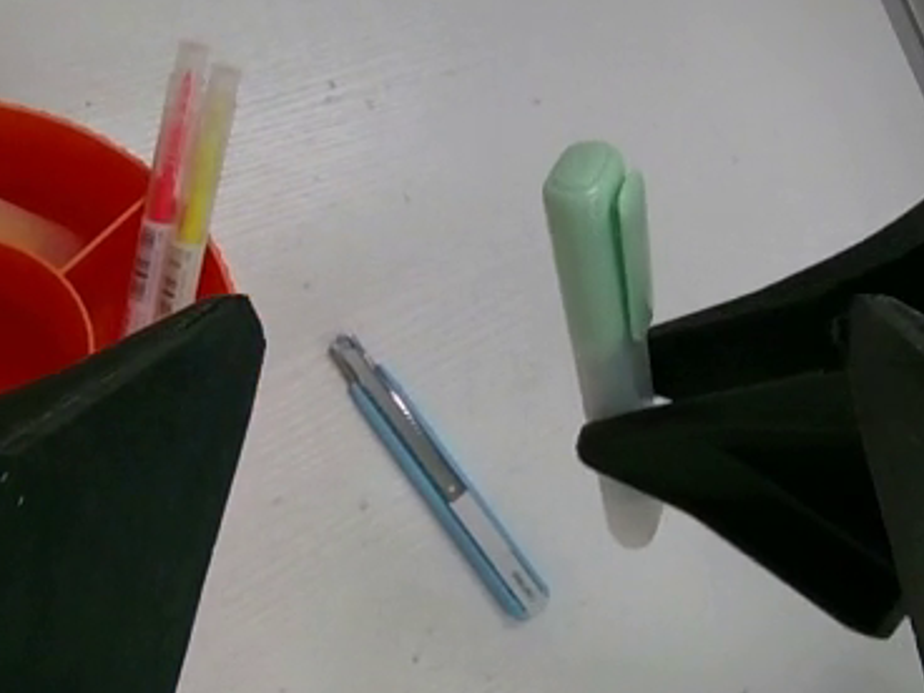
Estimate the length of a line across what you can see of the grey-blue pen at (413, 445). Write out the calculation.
Physical size ≈ 14.1 cm
Edge pixels: (337, 340), (537, 614)
Size in pixels = √((537 - 337)² + (614 - 340)²) = 339 px
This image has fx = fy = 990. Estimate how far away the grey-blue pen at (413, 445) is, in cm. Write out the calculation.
Distance from the camera = focal length · physical size / size in pixels = 990 · 14.1 / 339 = 41.2 cm
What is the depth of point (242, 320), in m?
0.143
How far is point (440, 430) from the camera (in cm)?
41.4
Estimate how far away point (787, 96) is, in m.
0.576
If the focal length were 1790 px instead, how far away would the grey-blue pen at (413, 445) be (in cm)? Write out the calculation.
Distance from the camera = focal length · physical size / size in pixels = 1790 · 14.1 / 339 = 74.5 cm
